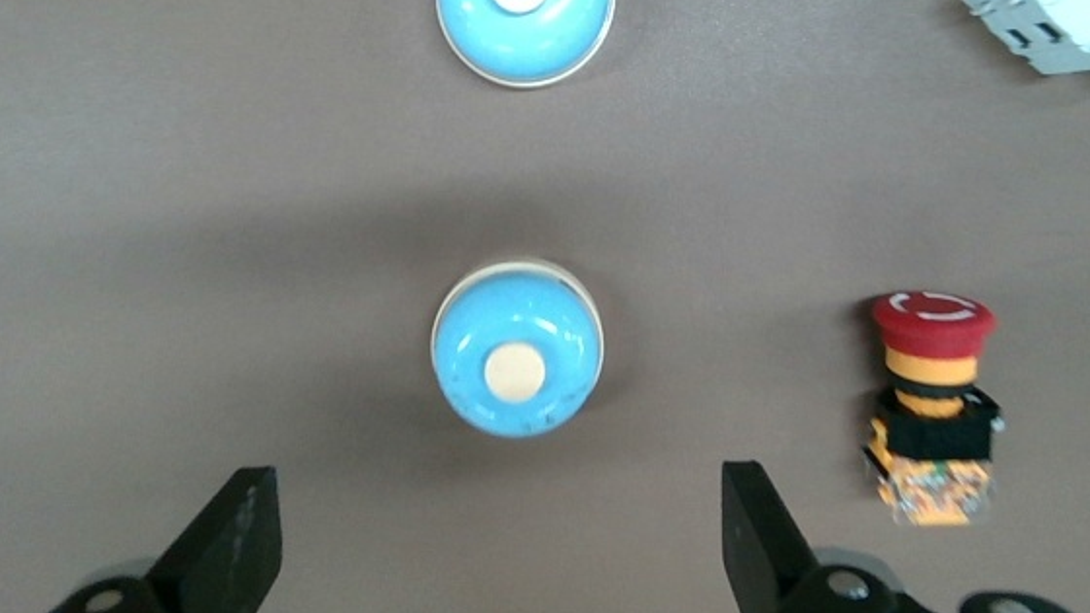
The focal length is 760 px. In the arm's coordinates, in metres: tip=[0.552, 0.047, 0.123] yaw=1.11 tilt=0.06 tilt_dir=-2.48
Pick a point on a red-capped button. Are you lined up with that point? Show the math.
Red-capped button: pixel (931, 325)
Where the gripper would land: (528, 358)
Offset right in the image: about 0.136 m
Offset up in the image: about 0.007 m
Image right, in the arm's axes = (cos(yaw), sin(yaw)) = (cos(1.11), sin(1.11)) = (0.445, 0.896)
Image up, in the arm's axes = (-sin(yaw), cos(yaw)) = (-0.896, 0.445)
Move = offset right * image right + offset up * image up = 0.136 * (0.445, 0.896) + 0.007 * (-0.896, 0.445) = (0.054, 0.125) m
Target = tip + move = (0.552, 0.047) + (0.054, 0.125) = (0.606, 0.172) m
Length of the move = sqrt(0.054^2 + 0.125^2) = 0.136 m
Lined up (within 0.02 m)? 0.136 >= 0.02, so no
